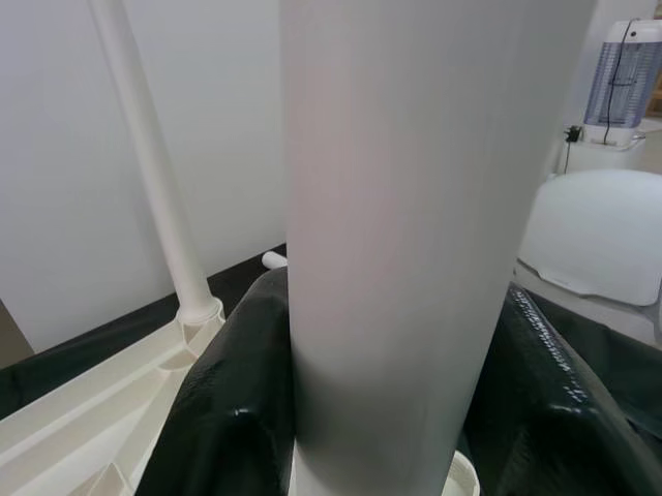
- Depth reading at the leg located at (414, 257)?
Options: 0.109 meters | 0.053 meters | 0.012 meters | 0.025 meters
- 0.053 meters
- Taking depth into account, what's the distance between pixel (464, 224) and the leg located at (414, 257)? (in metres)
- 0.007 meters.
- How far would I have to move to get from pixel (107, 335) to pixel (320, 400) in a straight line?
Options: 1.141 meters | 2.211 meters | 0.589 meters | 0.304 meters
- 0.589 meters
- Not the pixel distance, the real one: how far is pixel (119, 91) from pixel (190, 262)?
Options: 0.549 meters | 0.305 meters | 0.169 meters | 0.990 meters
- 0.169 meters
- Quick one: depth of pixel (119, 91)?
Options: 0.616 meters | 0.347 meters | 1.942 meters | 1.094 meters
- 0.347 meters
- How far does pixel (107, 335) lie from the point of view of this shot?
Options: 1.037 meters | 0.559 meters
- 0.559 meters
